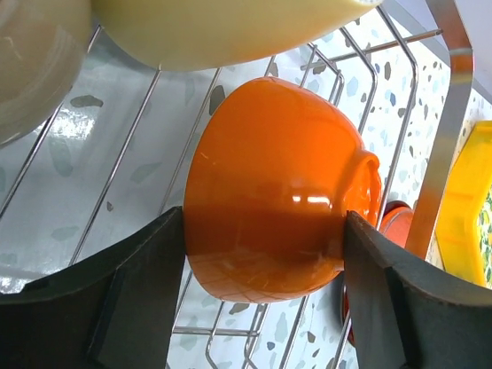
To grasp the orange bowl near (281, 168), the gripper must open about 2.6 in.
Based on the photo, the length of the orange bowl near (281, 168) is estimated at 3.7 in.
